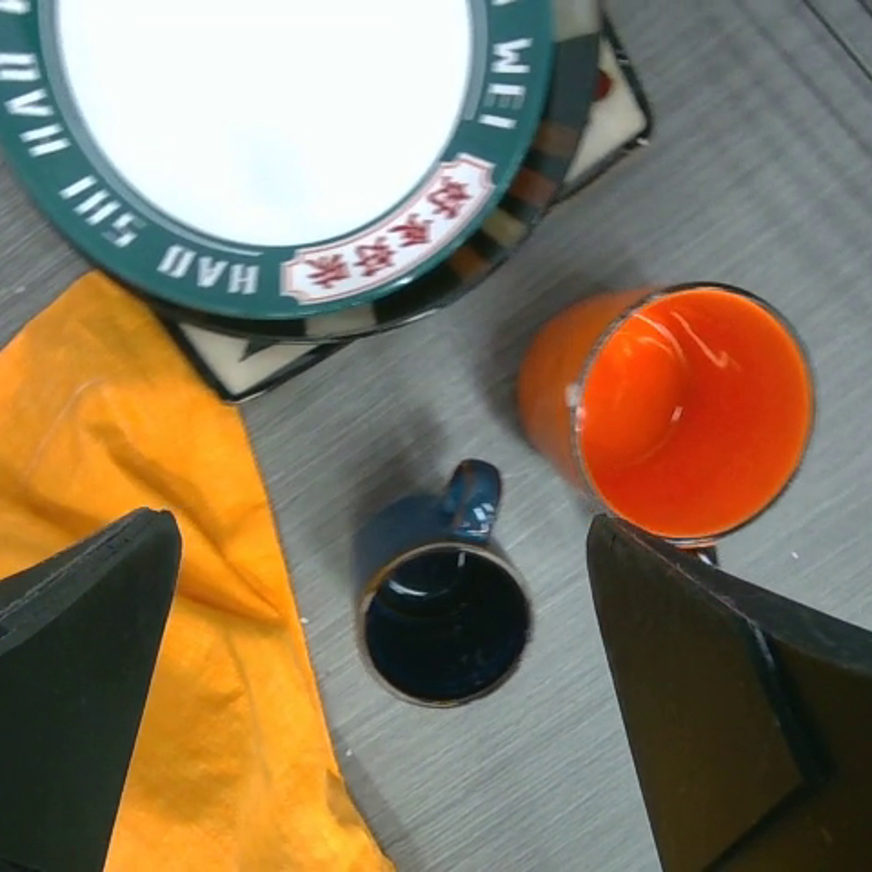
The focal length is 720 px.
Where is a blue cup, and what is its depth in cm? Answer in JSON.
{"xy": [442, 627], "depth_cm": 29.7}
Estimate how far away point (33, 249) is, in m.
0.287
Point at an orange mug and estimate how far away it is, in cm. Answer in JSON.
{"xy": [669, 398], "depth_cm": 31.9}
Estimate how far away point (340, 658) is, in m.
0.334
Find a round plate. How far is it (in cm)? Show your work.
Pixel: (264, 158)
Endpoints: (9, 159), (522, 159)
Size in pixels = 522 - 9 = 513 px
Physical size ≈ 17.8 cm
Depth = focal length · physical size / size in pixels = 720 · 17.8 / 513 = 25.0 cm
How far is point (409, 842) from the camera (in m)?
0.357
